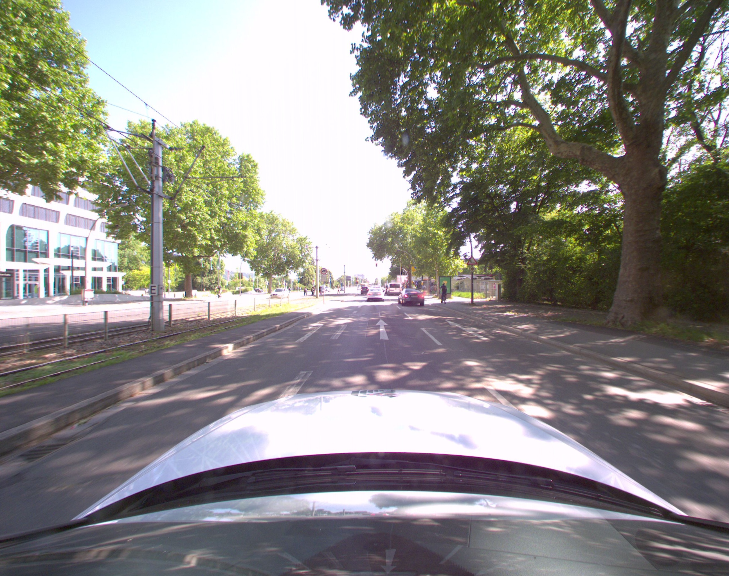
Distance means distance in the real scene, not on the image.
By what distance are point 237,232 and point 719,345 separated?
35727 mm

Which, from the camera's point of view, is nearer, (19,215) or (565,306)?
(565,306)

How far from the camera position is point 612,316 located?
8.10 meters

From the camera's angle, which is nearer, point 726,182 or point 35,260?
point 726,182

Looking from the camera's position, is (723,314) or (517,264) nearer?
(723,314)

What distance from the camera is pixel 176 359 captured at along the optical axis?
227 inches

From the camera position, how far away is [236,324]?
39.2ft

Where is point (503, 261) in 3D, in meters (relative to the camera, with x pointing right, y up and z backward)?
(10.77, 1.95, -21.95)

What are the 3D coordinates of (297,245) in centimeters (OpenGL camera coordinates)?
(-1579, 883, -5971)

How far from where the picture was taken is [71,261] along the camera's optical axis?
33998 mm

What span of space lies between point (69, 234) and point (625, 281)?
72413 mm

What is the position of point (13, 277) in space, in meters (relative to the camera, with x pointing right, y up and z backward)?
(-50.39, 1.26, -38.62)

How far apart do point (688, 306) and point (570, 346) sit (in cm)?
679

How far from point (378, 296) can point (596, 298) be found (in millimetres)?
16989

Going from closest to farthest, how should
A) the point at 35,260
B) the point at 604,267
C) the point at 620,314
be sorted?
the point at 620,314
the point at 604,267
the point at 35,260

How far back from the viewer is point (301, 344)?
7.50m

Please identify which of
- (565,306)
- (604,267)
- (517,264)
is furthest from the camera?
(517,264)

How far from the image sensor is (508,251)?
20464 mm

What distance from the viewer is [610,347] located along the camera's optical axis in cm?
607

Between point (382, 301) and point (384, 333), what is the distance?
60.4 feet

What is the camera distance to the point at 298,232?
63971 mm

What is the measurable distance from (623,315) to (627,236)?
2.23 m

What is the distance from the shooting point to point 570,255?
14.7m
